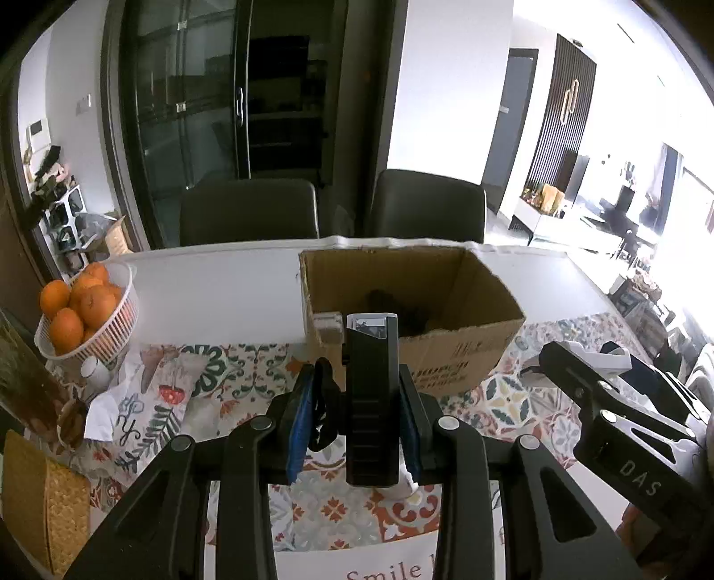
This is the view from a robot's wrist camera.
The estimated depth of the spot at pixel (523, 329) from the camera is 47 centimeters.
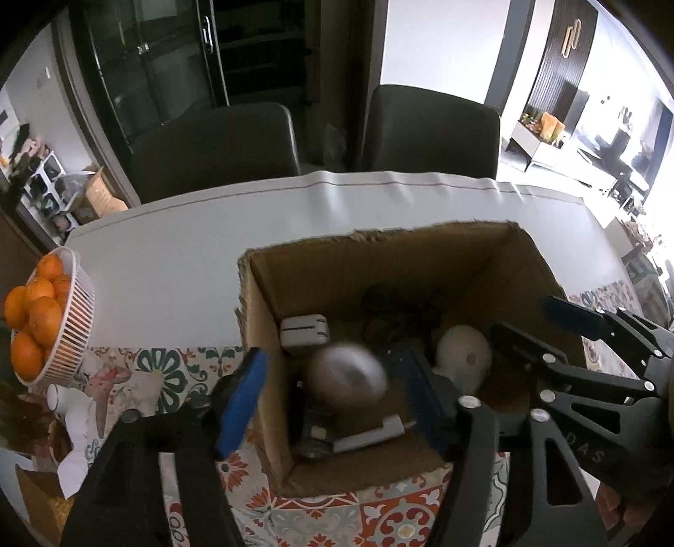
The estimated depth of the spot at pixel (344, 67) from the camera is 98 centimeters.
